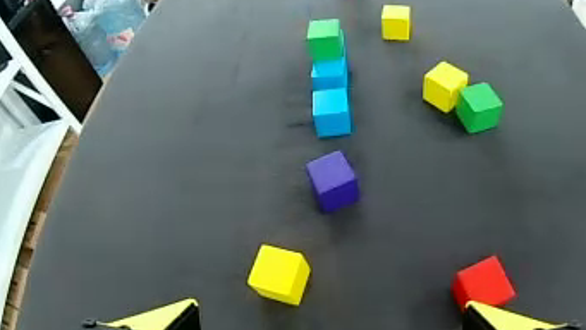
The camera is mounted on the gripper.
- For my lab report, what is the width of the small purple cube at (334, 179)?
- Just about 1.3 inches.
